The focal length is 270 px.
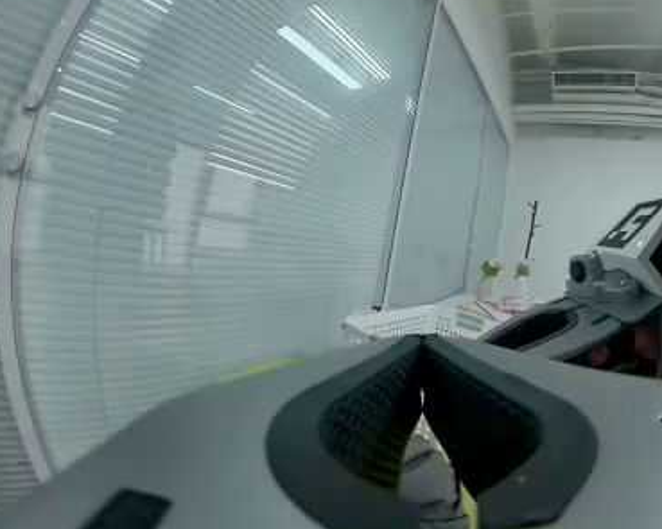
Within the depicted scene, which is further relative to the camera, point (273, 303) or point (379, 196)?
point (379, 196)

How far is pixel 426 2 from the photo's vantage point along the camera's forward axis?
85.1 centimetres

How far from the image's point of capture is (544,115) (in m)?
1.901

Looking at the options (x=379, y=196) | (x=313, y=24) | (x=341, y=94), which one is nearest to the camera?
(x=313, y=24)

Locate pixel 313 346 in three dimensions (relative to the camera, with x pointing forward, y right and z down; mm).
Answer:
(915, -63, 266)

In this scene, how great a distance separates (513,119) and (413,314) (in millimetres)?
2806

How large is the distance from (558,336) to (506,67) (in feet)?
9.618

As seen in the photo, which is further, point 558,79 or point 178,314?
point 558,79

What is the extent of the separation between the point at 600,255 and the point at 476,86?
1908mm

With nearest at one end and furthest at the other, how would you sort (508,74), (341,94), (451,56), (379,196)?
(341,94), (379,196), (451,56), (508,74)

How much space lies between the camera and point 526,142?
2.263 meters

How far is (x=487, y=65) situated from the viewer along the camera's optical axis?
1.407 meters

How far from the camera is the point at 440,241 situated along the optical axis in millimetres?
1402

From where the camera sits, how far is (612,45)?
0.922 m

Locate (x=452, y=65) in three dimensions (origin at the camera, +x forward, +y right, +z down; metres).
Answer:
(1.126, 0.620, -1.103)

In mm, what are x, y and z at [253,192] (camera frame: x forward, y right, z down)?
(661, -191, -166)

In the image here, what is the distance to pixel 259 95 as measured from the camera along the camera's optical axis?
1.925ft

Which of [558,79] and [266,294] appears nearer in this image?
[266,294]

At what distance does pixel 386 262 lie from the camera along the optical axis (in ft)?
3.562

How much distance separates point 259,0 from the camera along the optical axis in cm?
48.4

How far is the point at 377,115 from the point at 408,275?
2.361 feet

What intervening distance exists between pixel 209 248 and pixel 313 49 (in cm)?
58.5

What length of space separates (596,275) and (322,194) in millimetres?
735
